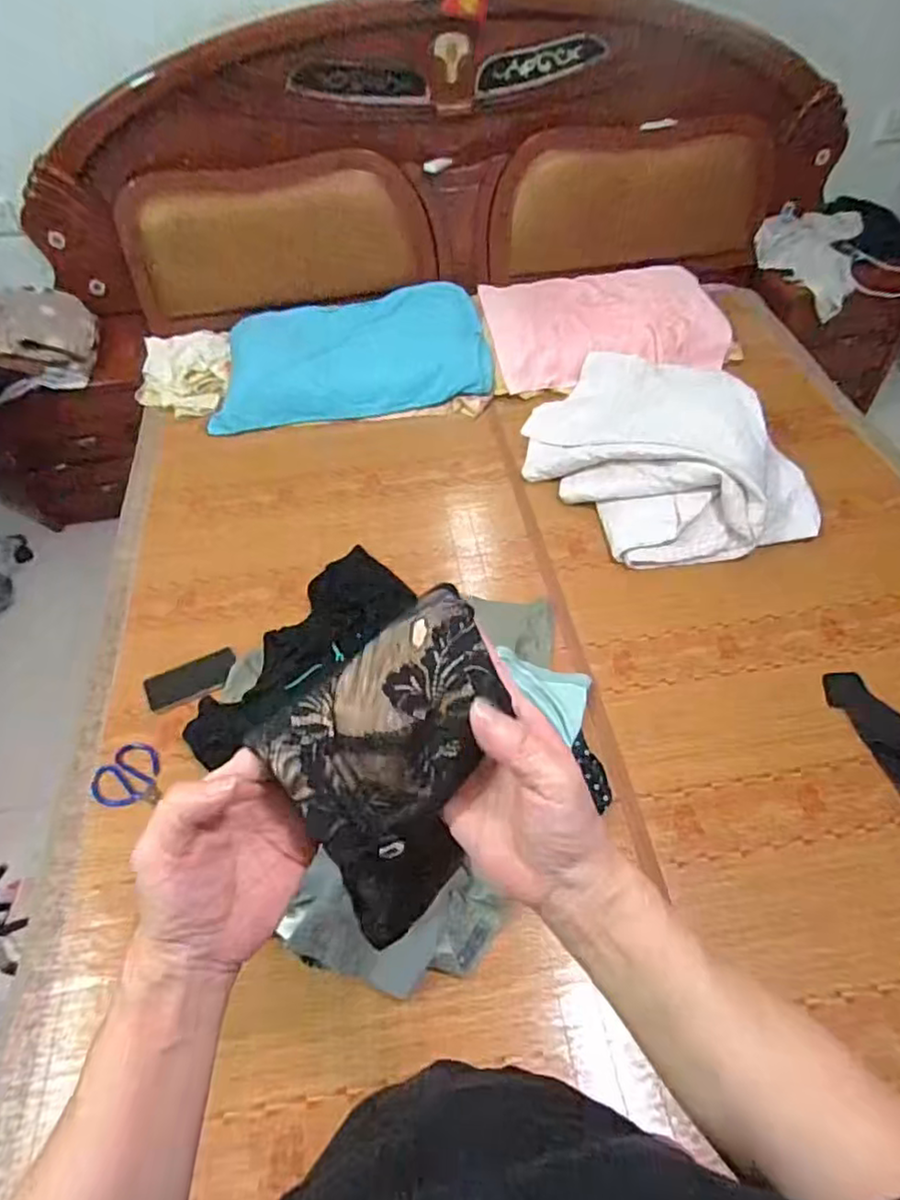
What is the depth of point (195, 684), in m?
1.164
